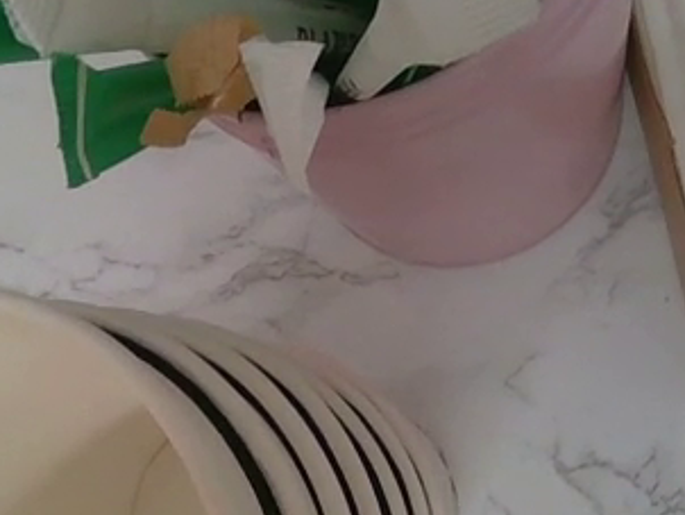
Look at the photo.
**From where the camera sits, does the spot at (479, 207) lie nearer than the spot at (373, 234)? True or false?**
true

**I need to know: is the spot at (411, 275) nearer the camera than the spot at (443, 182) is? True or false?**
false

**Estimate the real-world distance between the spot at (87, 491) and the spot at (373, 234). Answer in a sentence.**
In the real scene, the spot at (87, 491) and the spot at (373, 234) are separated by 13.1 centimeters, point to point.

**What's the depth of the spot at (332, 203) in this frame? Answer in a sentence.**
In camera coordinates, the spot at (332, 203) has a depth of 22.9 centimeters.

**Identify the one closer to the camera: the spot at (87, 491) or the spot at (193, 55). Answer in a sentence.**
Between the spot at (87, 491) and the spot at (193, 55), the one closer to the camera is the spot at (193, 55).

